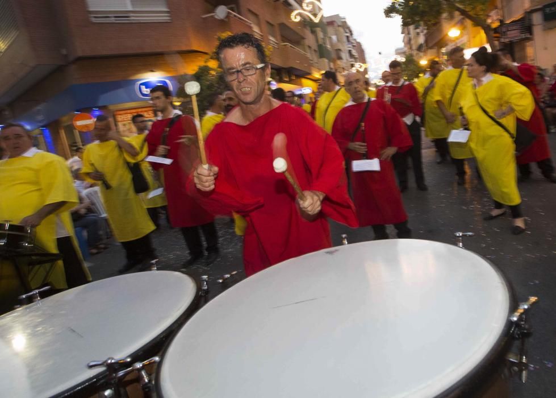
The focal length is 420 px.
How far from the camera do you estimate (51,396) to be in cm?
105

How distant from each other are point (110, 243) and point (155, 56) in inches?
365

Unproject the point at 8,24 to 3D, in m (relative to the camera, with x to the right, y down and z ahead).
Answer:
(-9.21, -5.94, 14.23)

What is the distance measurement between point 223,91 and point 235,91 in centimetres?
464

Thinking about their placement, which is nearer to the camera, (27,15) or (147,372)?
(147,372)

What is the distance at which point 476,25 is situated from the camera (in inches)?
546

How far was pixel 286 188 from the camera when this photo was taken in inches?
76.5

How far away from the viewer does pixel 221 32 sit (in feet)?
49.9

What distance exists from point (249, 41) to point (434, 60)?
20.4ft

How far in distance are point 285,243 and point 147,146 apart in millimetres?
3136

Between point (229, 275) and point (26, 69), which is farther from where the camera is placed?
point (26, 69)

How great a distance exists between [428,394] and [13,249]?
236 centimetres

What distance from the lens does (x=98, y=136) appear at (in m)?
4.57

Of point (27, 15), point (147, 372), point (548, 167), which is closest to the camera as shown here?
point (147, 372)

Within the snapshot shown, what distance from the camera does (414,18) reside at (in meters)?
15.8

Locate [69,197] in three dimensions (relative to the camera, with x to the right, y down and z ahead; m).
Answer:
(-1.48, -0.01, 2.96)

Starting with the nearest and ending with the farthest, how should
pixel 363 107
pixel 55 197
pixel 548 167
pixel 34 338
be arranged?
pixel 34 338 → pixel 55 197 → pixel 363 107 → pixel 548 167

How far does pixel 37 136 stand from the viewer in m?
16.3

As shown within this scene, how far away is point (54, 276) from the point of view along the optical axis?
10.0ft

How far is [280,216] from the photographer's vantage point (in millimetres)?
1979

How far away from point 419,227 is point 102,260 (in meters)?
4.29

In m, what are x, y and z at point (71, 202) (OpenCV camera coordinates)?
(-1.49, 0.03, 3.01)

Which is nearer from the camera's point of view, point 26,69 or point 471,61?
point 471,61
